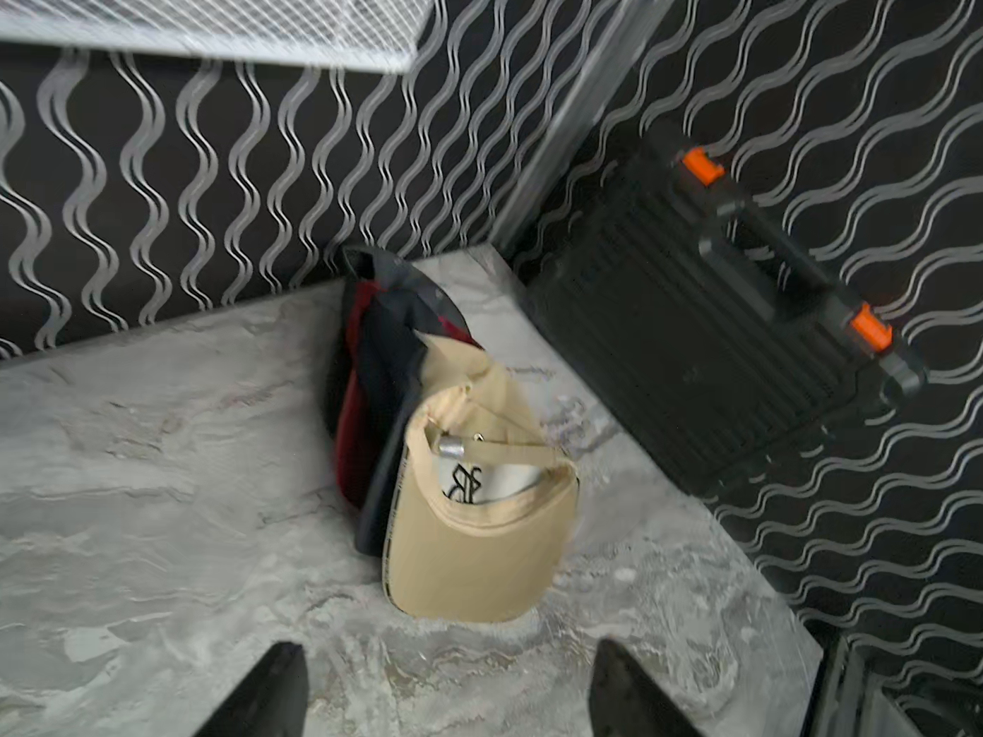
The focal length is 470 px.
Measure the gap from the fingertips to the small metal buckle at pixel (452, 446). Tell me briefly. Answer: 32.4 cm away.
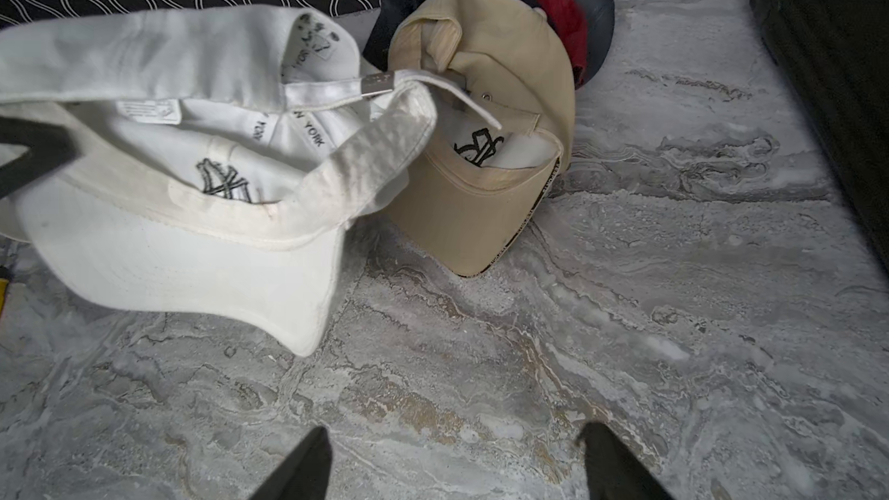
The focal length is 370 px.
Measure the gap from the fingertips to the white baseball cap at pixel (181, 251). Tell me briefly. Answer: 24.8 cm away.
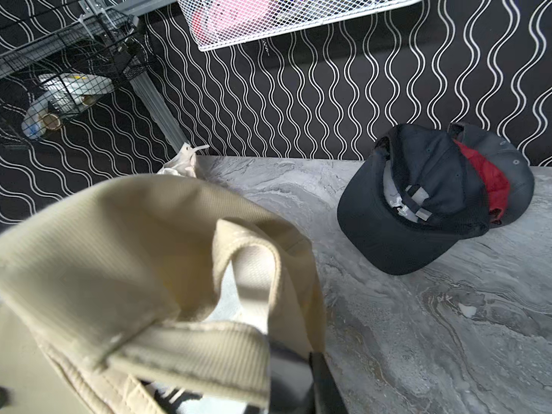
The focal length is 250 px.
Measure the gap from the fingertips to the buckle at pixel (287, 378). Tell me briefly. Answer: 2.1 cm away.
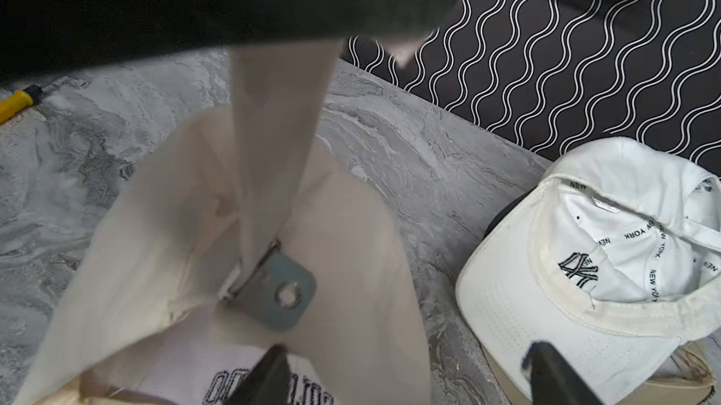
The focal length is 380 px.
Measure the gap from the fingertips to the white cap at pixel (621, 288). Tell me briefly. Answer: 34.7 cm away.
